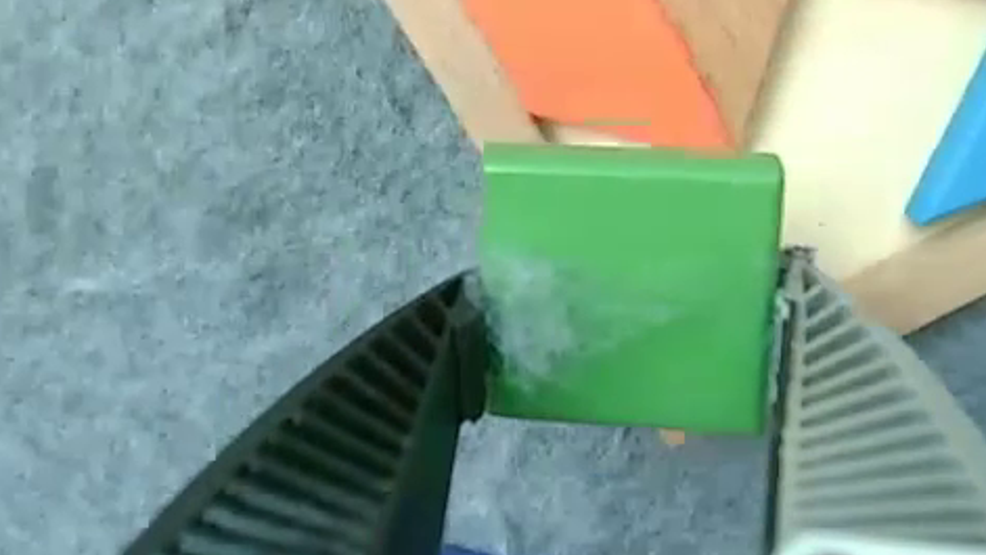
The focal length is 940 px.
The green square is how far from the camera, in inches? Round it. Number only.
5

